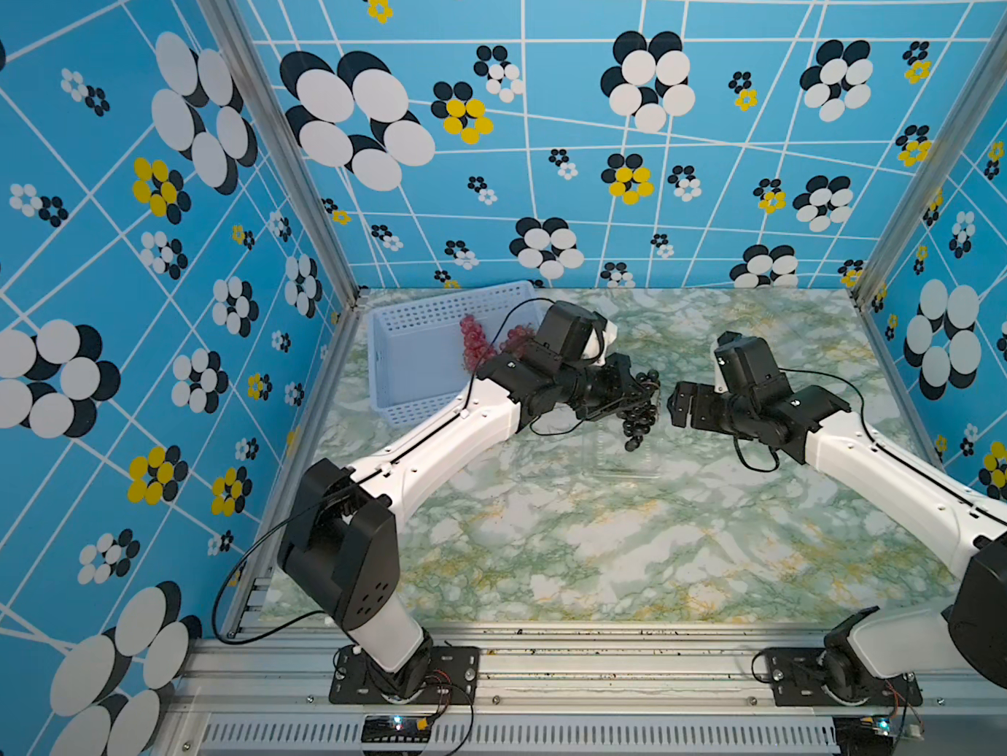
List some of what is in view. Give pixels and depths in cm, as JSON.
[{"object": "red grape bunch", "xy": [471, 330], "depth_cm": 112.0}]
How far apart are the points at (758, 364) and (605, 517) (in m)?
0.405
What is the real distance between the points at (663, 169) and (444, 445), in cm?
74.2
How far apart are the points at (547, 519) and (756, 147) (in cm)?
77.0
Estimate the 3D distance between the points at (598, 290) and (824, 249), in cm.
50.7
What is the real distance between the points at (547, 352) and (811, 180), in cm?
72.5
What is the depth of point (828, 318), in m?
1.189
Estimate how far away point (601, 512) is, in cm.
90.8
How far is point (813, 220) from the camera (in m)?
1.124
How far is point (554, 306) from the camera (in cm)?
64.1
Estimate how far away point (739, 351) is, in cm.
65.7
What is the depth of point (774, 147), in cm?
99.8
